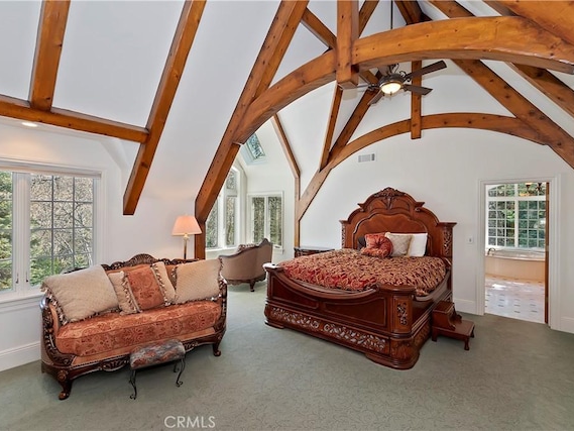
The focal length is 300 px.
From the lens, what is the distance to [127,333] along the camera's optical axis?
2.81m

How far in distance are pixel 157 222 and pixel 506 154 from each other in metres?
5.39

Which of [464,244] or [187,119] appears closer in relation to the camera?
[187,119]

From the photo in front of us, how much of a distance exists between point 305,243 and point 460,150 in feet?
12.1

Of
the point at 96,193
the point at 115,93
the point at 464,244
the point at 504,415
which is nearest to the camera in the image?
the point at 504,415

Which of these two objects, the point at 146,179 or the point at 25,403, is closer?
the point at 25,403

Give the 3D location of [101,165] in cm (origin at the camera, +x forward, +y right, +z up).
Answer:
(383, -234, 64)

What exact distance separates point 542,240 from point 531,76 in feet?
18.7

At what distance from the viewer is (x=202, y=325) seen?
3177 mm

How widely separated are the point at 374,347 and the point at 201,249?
10.4ft

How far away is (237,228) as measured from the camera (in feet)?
26.6

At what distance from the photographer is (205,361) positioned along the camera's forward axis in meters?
3.12

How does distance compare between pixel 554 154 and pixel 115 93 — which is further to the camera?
pixel 554 154

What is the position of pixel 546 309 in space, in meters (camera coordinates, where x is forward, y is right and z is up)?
(4.17, 3.72, -1.35)

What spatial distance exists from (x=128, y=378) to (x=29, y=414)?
0.70 metres

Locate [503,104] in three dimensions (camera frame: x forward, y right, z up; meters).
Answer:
(4.33, 3.22, 1.64)

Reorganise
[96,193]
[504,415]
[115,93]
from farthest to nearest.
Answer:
[96,193] → [115,93] → [504,415]

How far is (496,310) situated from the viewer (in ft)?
15.5

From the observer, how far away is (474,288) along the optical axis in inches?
185

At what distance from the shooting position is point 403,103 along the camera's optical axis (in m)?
5.56

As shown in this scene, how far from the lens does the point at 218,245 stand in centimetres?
779

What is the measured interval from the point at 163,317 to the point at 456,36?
3.54 m

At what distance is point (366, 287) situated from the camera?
325 cm
